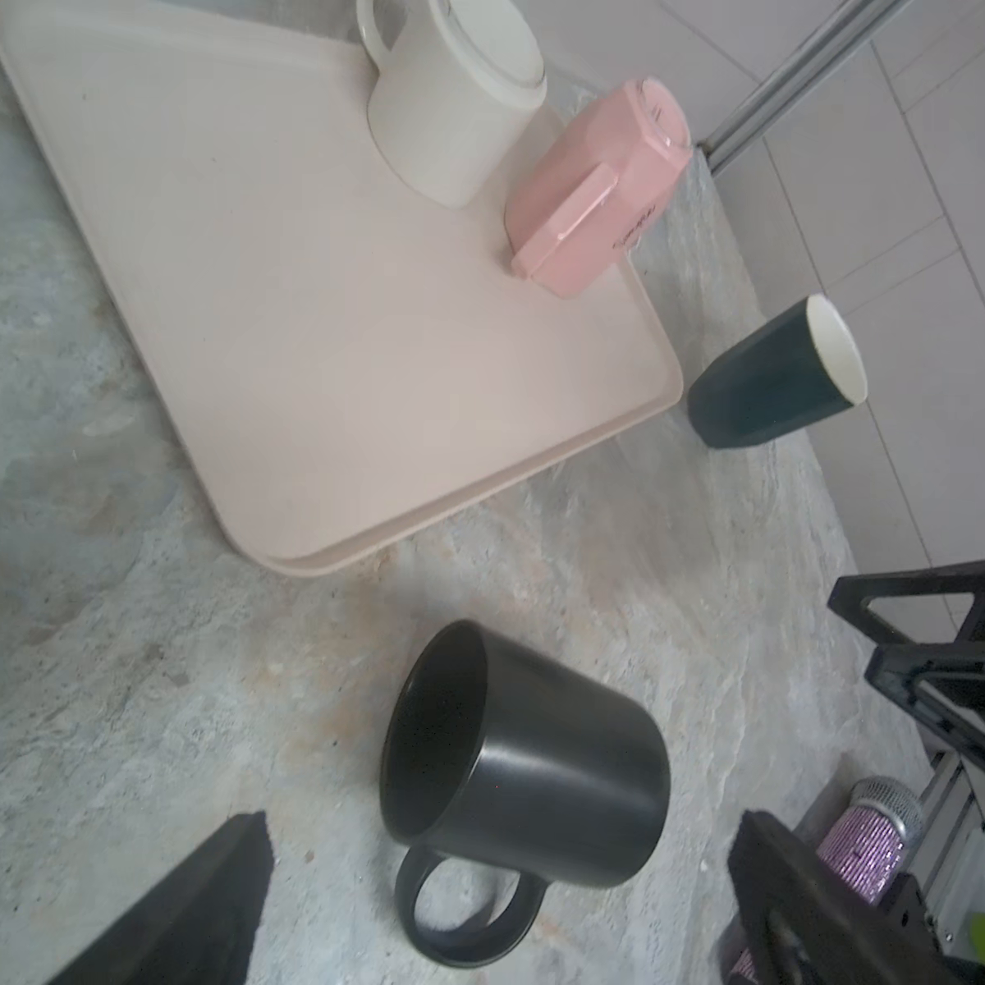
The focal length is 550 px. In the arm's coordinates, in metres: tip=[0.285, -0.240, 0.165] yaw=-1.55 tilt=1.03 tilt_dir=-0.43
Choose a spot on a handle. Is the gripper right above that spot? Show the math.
Handle: pixel (466, 949)
Going straight down, the gripper lands at: (266, 800)
Offset right in the image ≈ 0.089 m
Offset up in the image ≈ -0.055 m
Image right, in the arm's axes = (cos(yaw), sin(yaw)) = (cos(-1.55), sin(-1.55)) = (0.021, -1.000)
Image up, in the arm's axes = (-sin(yaw), cos(yaw)) = (1.000, 0.021)
Move = offset right × image right + offset up × image up = 0.089 × (0.021, -1.000) + (-0.055) × (1.000, 0.021) = (-0.053, -0.090) m
Goal = tip + move = (0.285, -0.240) + (-0.053, -0.090) = (0.232, -0.330) m
Distance to move = √((-0.053)² + (-0.090)²) = 0.104 m
Lined up (within 0.02 m)? 0.104 ≥ 0.02, so no
